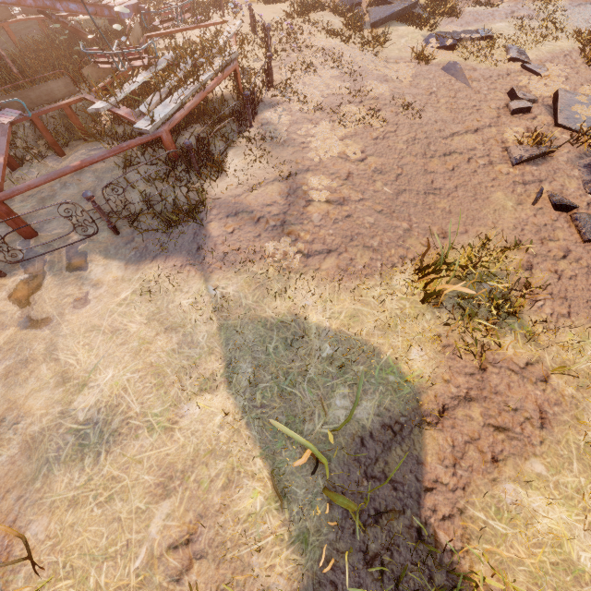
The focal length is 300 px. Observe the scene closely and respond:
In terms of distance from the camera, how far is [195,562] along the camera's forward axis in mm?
3045

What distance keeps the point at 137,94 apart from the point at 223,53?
2603 millimetres

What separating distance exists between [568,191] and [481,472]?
6035 millimetres

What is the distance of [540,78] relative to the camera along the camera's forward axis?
8508mm

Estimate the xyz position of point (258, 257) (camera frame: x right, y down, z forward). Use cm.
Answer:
(-64, -66, 509)

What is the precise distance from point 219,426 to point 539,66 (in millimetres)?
12739

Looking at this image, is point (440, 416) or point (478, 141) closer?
point (440, 416)

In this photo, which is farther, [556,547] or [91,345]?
[91,345]

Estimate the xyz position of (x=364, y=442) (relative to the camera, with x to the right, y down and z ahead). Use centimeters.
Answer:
(83, 178, 357)

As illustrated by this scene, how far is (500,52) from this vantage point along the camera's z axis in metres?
9.46

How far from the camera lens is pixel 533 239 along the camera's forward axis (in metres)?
5.43

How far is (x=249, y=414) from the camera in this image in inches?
148

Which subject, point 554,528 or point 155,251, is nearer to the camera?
point 554,528

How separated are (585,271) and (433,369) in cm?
355

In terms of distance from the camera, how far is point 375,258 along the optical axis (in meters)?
5.11

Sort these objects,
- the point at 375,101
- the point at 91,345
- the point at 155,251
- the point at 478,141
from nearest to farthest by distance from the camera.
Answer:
the point at 91,345 → the point at 155,251 → the point at 478,141 → the point at 375,101

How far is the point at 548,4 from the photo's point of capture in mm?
11477

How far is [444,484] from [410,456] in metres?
0.42

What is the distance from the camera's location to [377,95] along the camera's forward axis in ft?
25.0

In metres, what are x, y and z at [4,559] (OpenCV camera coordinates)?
(-3.06, 2.77, 3.11)

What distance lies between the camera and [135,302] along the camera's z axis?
15.5 feet

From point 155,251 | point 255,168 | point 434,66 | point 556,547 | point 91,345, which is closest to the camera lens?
point 556,547

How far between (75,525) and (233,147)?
22.6 feet
